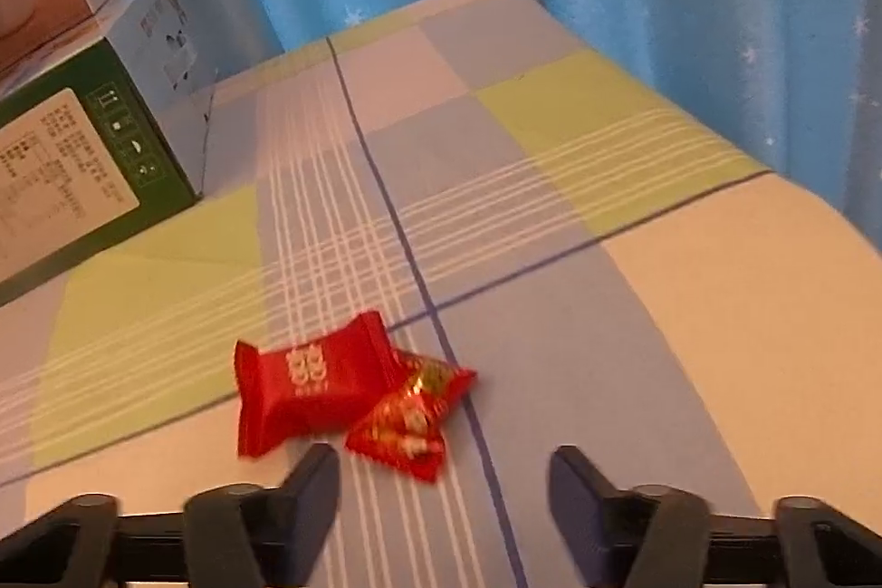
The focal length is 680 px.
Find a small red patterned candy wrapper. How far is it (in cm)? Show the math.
Location: (320, 384)
Endpoints: (241, 400), (399, 363)
Size in the image = √((399 - 241)² + (400 - 363)²) = 162 px
Real size ≈ 6.2 cm
Depth = focal length × real size / size in the image = 680 × 6.2 / 162 = 26.0 cm
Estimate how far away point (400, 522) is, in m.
0.223
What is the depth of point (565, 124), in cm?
36.0
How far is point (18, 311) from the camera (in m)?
0.409
